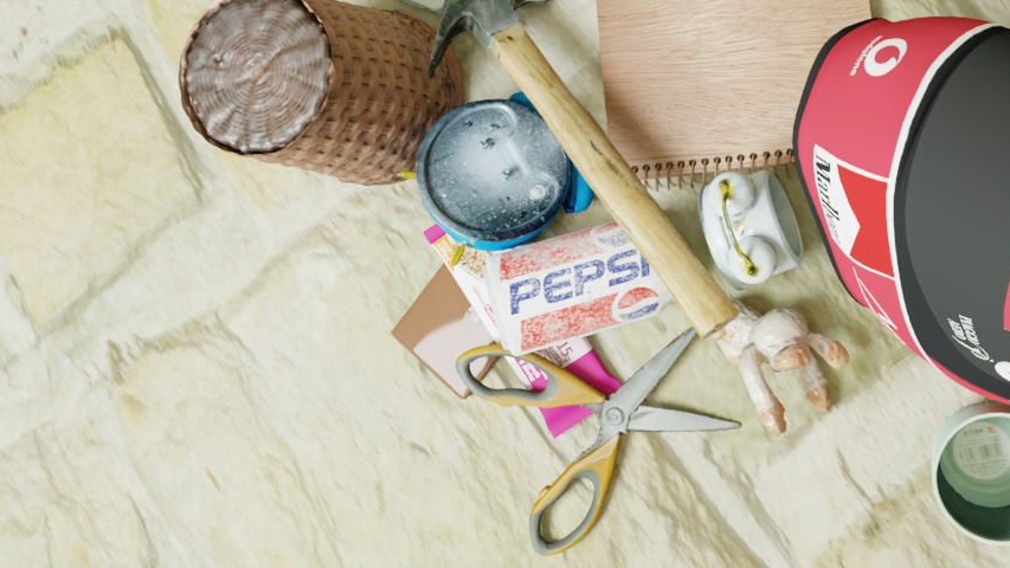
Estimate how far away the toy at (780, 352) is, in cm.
80.0
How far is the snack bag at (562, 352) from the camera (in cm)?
86.7
